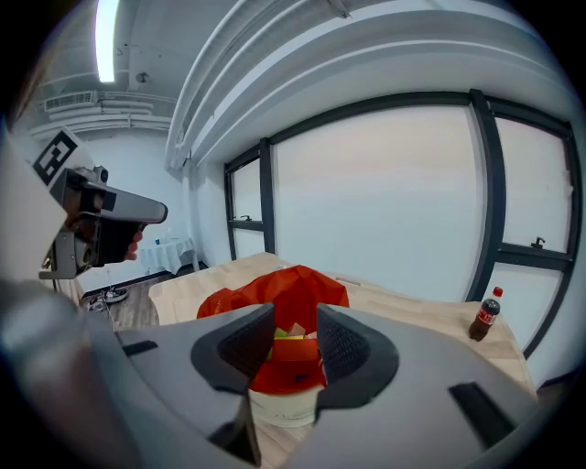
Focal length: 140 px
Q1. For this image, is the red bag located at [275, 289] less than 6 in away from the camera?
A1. no

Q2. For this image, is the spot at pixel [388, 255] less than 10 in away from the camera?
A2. no

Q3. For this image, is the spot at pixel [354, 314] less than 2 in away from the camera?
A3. no

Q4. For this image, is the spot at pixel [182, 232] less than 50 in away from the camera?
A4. no

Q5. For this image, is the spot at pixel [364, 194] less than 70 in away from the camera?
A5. yes

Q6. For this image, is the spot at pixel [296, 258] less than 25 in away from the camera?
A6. no

